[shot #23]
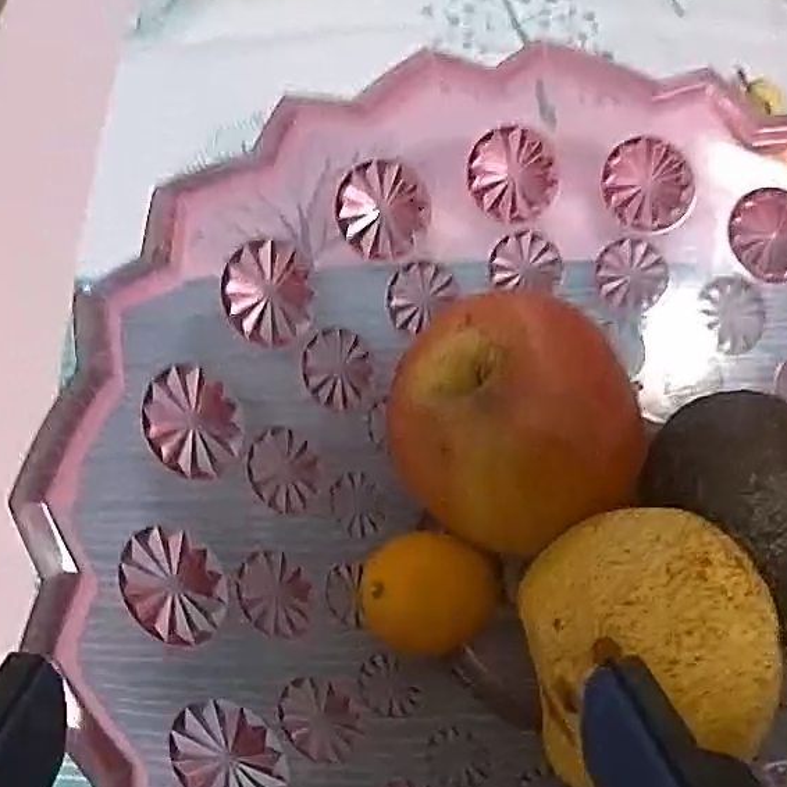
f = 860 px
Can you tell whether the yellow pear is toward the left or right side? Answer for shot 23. Right.
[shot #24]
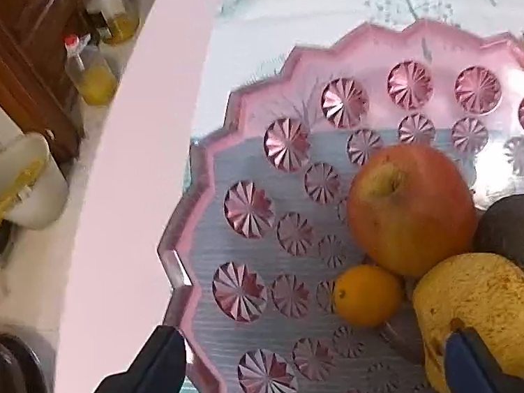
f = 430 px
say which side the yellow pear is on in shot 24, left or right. Right.
